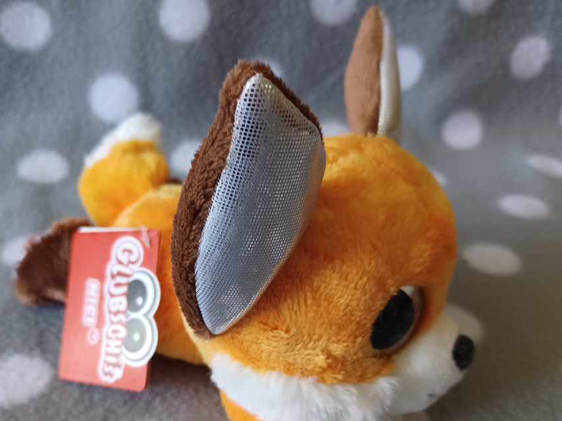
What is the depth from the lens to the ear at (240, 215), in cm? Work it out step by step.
Opposite edges: (291, 90), (194, 331)
Real span across the view ≈ 7.0 cm
Span in pixels = sqrt((291 - 194)^2 + (331 - 90)^2) = 260 px
Focal length ≈ 490 px
Distance from the camera = focal length * real span / span in pixels = 490 * 7.0 / 260 = 13.2 cm
